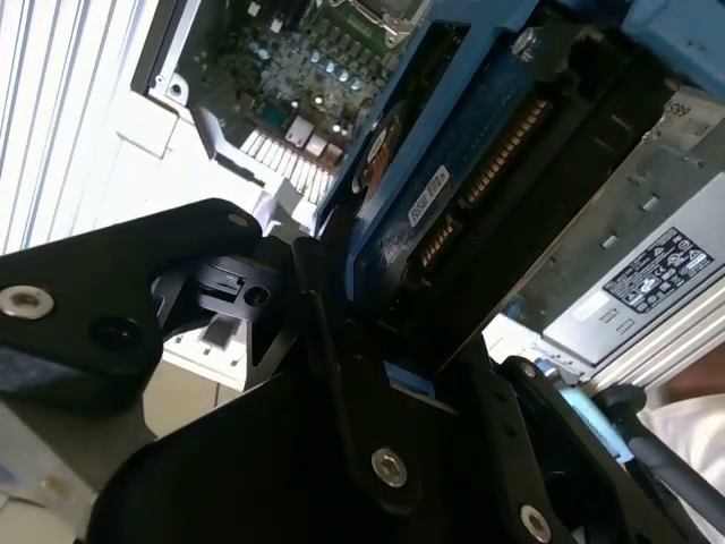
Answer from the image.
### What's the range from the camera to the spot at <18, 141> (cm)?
44.6

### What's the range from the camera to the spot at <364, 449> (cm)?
6.4

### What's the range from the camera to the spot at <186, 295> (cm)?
9.8

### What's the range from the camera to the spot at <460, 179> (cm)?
9.2

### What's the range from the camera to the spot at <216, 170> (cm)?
30.6

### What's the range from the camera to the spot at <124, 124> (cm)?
27.1

